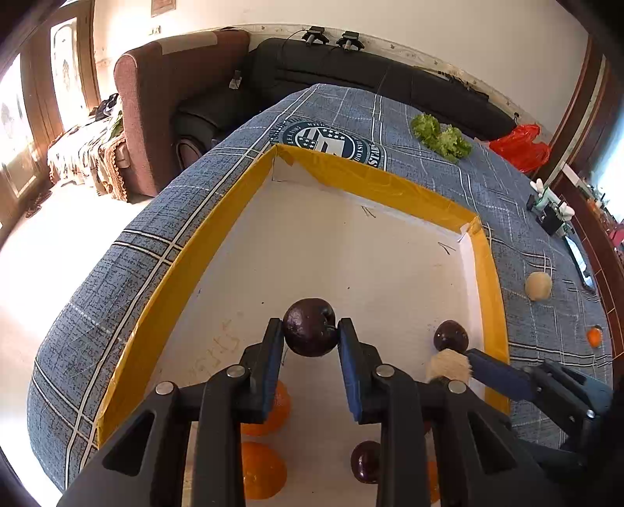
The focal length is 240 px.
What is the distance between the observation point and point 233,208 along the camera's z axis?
0.176 m

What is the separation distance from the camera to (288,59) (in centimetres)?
102.1

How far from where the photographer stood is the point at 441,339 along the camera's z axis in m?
0.147

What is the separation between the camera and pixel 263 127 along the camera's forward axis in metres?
0.300

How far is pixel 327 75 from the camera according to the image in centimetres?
105.8

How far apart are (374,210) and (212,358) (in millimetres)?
198

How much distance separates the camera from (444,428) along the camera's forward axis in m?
0.052

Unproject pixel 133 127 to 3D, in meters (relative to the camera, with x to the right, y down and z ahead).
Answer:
(-0.854, -0.653, 0.780)

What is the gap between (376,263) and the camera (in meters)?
0.197

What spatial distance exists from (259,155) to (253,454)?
278mm

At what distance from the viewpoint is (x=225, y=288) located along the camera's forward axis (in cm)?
15.8

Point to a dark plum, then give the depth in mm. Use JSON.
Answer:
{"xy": [309, 332], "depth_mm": 108}

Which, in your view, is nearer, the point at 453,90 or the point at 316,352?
the point at 316,352

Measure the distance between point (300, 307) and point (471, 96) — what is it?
5.332ft

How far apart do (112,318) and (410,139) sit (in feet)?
1.581

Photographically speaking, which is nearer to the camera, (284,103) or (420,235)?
(420,235)

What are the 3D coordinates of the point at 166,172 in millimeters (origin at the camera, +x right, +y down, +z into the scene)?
(-812, -503, 1102)

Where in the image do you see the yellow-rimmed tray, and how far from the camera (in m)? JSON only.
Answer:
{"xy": [218, 218], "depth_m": 0.159}

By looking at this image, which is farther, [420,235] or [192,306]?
[420,235]
